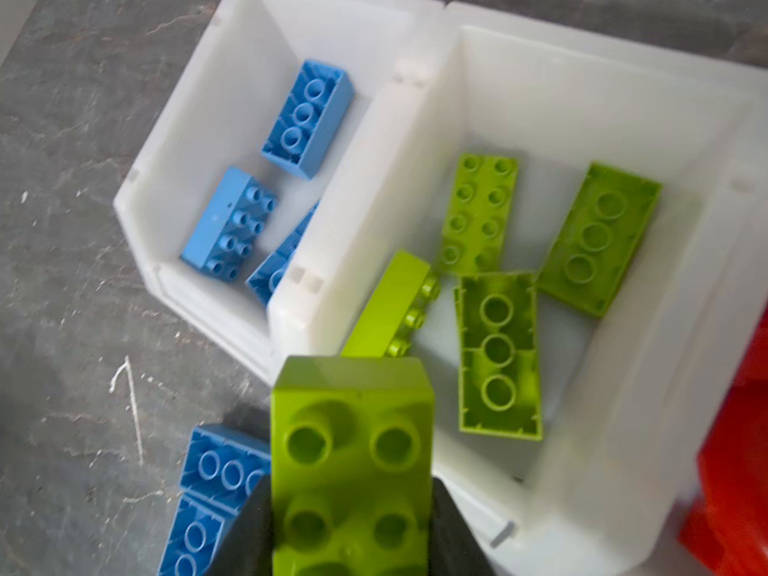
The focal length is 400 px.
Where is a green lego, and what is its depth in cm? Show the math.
Location: (353, 409)
Endpoints: (271, 489), (431, 489)
Size in the image = 431 - 271 = 160 px
True size ~ 3.0 cm
Distance = focal length * true size / size in the image = 400 * 3.0 / 160 = 7.5 cm
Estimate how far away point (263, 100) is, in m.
0.251
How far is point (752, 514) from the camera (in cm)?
13.0
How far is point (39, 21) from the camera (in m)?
0.422
